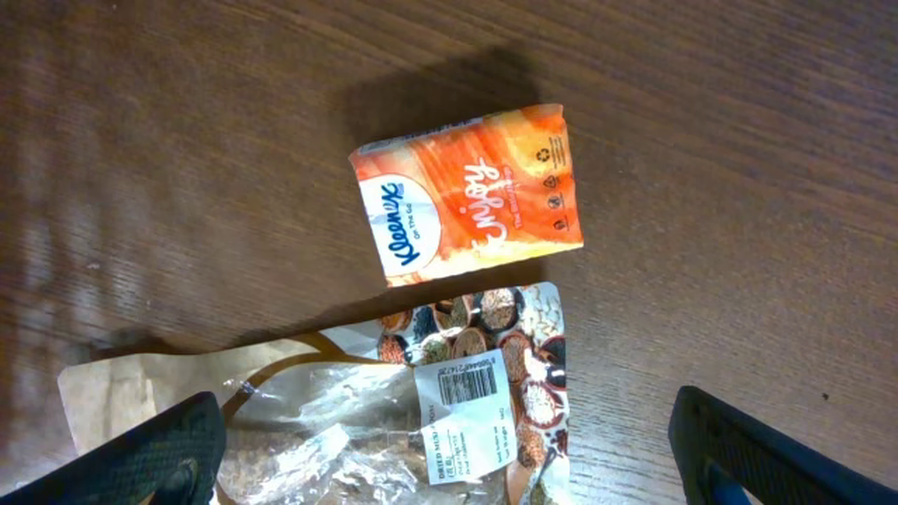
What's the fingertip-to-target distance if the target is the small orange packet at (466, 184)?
That's about 8.5 cm.
